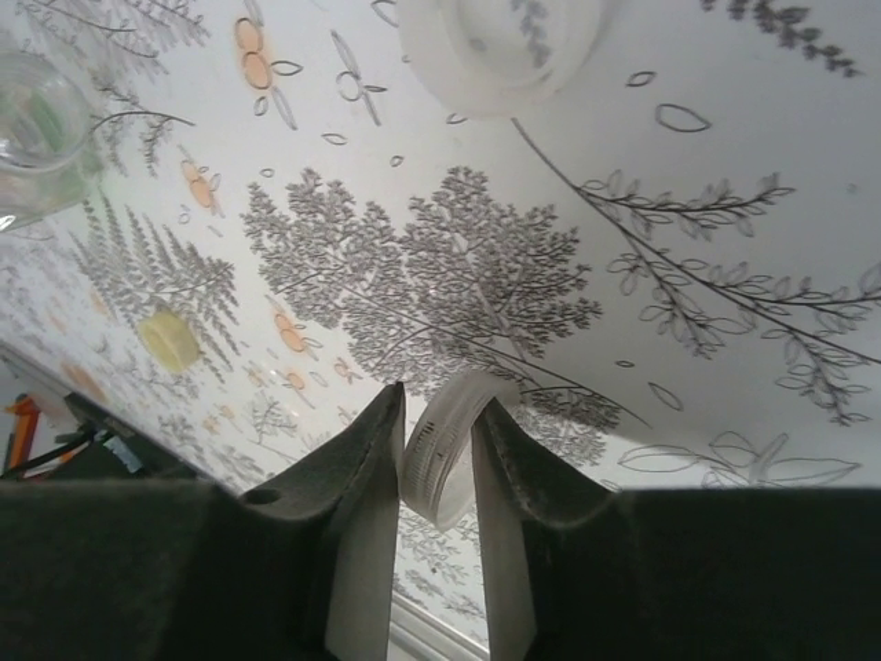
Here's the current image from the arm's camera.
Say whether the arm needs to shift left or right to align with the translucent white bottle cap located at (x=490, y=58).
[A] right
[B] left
[A]
